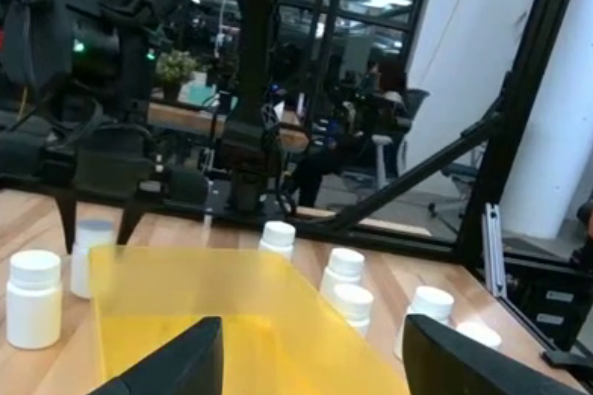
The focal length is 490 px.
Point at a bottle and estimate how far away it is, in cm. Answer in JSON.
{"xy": [34, 291], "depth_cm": 36.4}
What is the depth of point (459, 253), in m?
0.783
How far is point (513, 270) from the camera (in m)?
0.773
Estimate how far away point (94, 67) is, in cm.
36.1
